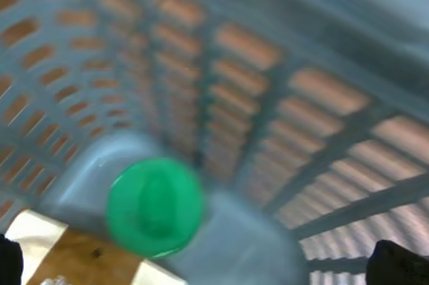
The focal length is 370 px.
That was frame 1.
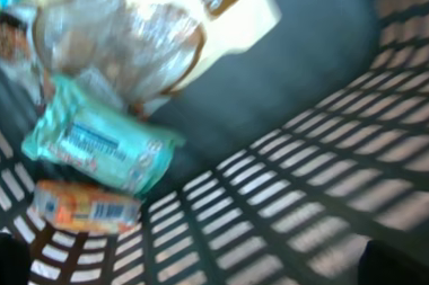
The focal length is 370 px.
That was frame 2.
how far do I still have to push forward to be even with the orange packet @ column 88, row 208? 16.7 cm
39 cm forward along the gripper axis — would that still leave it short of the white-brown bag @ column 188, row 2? no
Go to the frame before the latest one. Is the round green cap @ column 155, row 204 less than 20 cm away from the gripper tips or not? yes
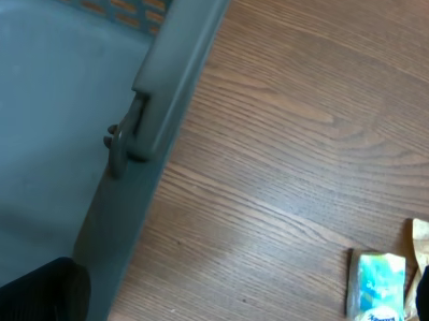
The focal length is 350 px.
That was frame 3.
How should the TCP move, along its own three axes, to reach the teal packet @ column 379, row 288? 13.2 cm to the right, then 20.2 cm down, then 18.7 cm forward
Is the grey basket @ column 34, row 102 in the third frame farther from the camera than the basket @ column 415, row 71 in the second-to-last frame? yes
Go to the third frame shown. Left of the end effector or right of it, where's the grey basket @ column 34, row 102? left
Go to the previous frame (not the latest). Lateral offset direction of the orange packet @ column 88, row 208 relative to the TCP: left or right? left
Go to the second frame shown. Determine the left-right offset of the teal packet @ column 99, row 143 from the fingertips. 7.5 cm to the left
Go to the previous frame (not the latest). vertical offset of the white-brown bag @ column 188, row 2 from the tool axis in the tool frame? 3.1 cm up
